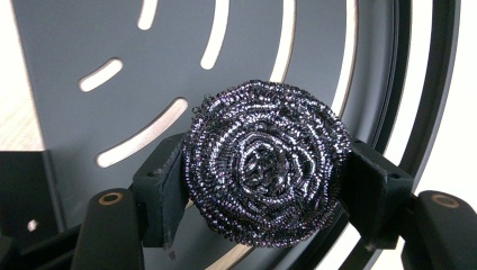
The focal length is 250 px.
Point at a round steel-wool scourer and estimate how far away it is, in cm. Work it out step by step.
Location: (267, 143)
Edge pixels: (241, 242), (283, 84)
Span in pixels = √((283 - 241)² + (242 - 84)²) = 163 px
Real span ≈ 5.4 cm
Distance = focal length · real span / span in pixels = 250 · 5.4 / 163 = 8.3 cm
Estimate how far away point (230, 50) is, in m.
0.141
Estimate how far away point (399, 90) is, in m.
0.154
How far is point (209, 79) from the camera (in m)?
0.139
